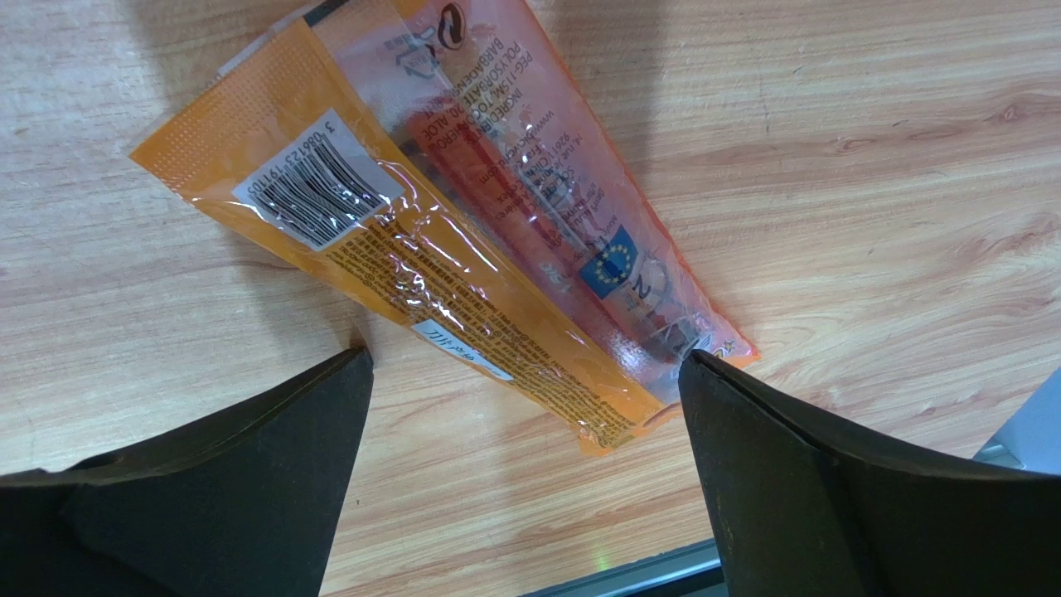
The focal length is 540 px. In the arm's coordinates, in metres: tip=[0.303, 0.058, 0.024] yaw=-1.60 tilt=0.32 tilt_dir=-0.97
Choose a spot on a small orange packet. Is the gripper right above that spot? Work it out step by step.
Small orange packet: pixel (461, 261)
Going straight down, the gripper lands at: (521, 357)
Gap right in the image ≈ -0.014 m
Gap up in the image ≈ 0.043 m
Image right, in the arm's axes = (cos(yaw), sin(yaw)) = (cos(-1.60), sin(-1.60)) = (-0.029, -1.000)
Image up, in the arm's axes = (-sin(yaw), cos(yaw)) = (1.000, -0.029)
Move = gap right × image right + gap up × image up = -0.014 × (-0.029, -1.000) + 0.043 × (1.000, -0.029) = (0.043, 0.013) m
Goal = tip + move = (0.303, 0.058) + (0.043, 0.013) = (0.346, 0.071) m
Distance to move = √(0.043² + 0.013²) = 0.045 m
Lined up (within 0.02 m)? 0.045 ≥ 0.02, so no
